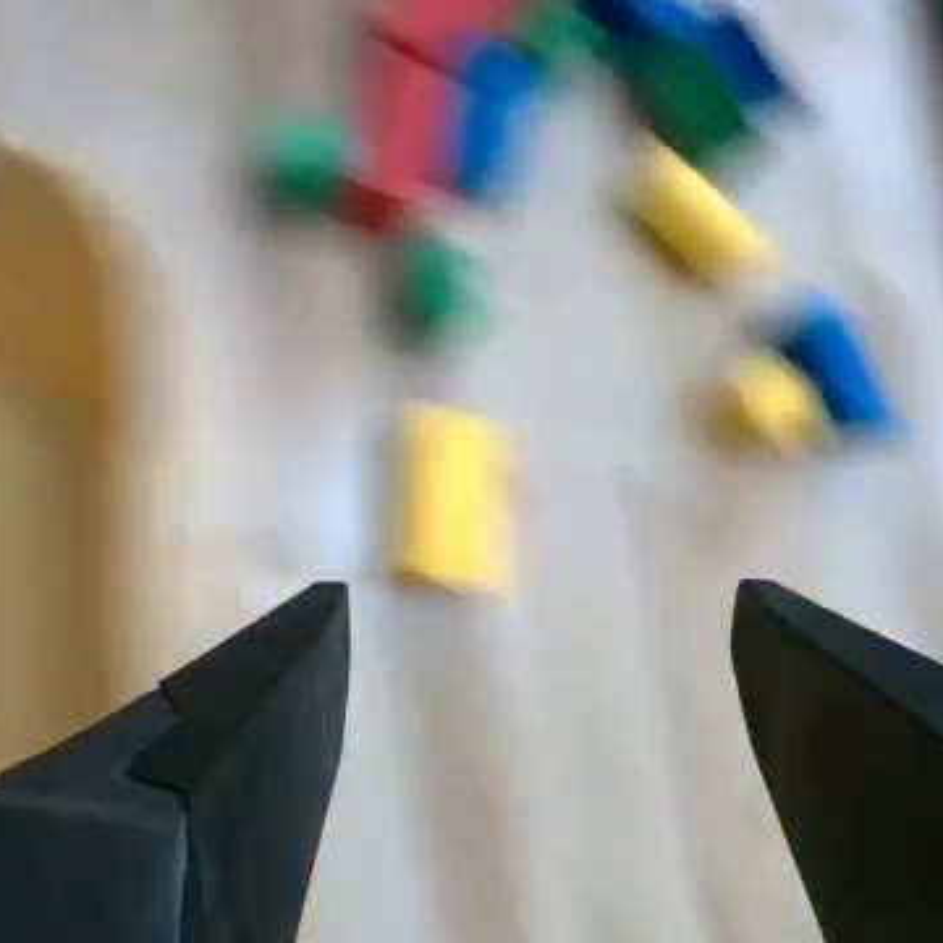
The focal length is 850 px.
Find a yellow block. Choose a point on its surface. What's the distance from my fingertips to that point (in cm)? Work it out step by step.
Where the fingertips would meet: pixel (539, 621), depth ≈ 10.9 cm
Yellow block: pixel (454, 443), depth ≈ 29.9 cm
Forward = object depth − fingertip depth = 29.9 − 10.9 = 19.0 cm
Right of the fingertips ≈ -1.1 cm
Down from the fingertips ≈ -3.0 cm
Total distance = √(forward² + right² + down²) = √(19.0² + (-1.1)² + (-3.0)²) = 19.3 cm
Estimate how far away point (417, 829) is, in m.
0.301
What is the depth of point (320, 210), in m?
0.333
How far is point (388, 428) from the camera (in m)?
0.325
